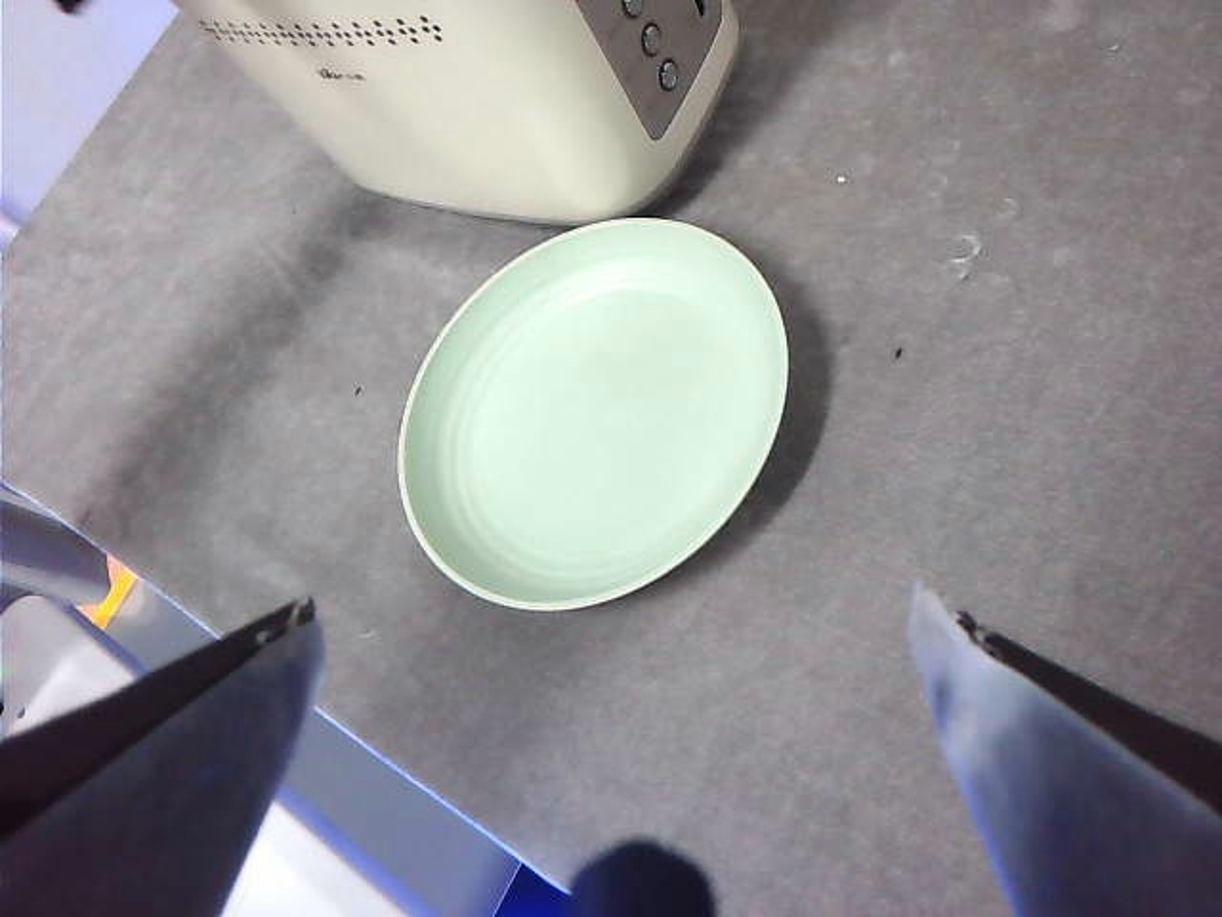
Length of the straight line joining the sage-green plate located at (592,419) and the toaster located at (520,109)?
Around 5.6 inches, point to point.

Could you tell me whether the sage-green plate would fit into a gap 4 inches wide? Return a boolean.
False

